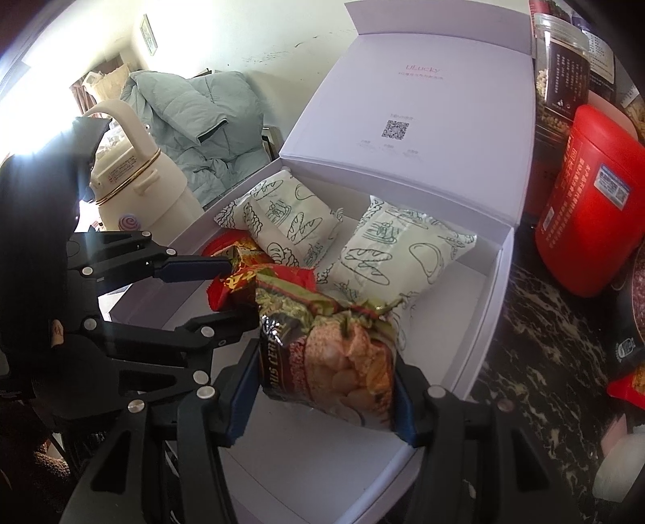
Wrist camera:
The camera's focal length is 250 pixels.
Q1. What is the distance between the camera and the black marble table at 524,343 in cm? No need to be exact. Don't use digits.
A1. thirteen centimetres

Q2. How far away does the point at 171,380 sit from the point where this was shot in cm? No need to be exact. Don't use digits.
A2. eight centimetres

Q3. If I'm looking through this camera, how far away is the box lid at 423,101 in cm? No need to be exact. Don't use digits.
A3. seventeen centimetres

